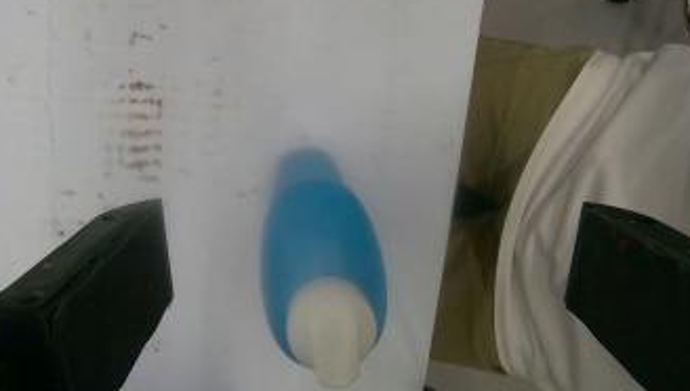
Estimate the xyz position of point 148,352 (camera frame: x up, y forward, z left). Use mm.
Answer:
(-128, 363, 161)

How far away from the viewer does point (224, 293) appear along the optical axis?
36.3 cm

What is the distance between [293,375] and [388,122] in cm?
22.5

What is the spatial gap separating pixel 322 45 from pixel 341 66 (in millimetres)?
21

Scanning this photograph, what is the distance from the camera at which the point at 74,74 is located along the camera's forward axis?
0.314 meters

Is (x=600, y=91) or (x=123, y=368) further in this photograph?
(x=600, y=91)

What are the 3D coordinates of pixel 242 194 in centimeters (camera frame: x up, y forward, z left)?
(0.1, 34.9, 7.9)

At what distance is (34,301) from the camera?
0.192 feet

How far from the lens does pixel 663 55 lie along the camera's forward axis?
0.456 metres

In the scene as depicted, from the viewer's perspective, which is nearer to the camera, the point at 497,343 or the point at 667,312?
the point at 667,312

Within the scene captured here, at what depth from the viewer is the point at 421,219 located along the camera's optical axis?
1.225ft

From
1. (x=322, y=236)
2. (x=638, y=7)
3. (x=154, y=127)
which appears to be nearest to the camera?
(x=322, y=236)

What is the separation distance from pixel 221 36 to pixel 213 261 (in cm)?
17.2

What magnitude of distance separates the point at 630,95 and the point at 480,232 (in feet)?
0.640

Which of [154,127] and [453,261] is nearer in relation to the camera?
[154,127]

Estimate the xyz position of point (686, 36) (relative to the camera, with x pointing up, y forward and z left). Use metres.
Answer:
(0.369, 1.089, -0.790)

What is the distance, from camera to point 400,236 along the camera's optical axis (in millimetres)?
374

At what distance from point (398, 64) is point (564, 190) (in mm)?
217

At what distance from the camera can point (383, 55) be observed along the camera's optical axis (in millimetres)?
344

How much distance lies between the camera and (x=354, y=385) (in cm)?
39.6

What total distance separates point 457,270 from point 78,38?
41.2 cm

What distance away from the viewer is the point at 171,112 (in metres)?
0.329

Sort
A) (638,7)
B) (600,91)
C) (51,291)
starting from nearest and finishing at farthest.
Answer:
(51,291)
(600,91)
(638,7)
